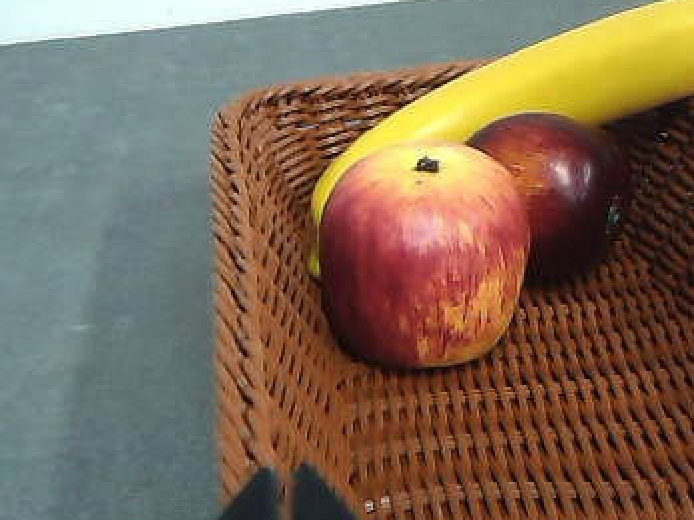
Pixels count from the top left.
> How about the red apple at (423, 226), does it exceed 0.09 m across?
No.
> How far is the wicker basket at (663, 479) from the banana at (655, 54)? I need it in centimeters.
16.0
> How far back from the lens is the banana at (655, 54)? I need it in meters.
0.336
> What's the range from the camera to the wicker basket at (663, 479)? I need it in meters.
0.264
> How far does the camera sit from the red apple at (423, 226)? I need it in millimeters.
274
